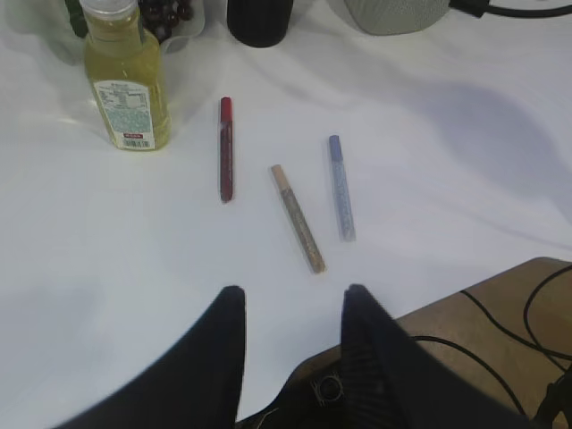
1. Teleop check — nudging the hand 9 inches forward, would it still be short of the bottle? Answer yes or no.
Yes.
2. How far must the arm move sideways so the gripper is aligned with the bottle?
About 5.4 inches left, I think.
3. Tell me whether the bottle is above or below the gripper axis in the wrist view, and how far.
About 1.3 inches up.
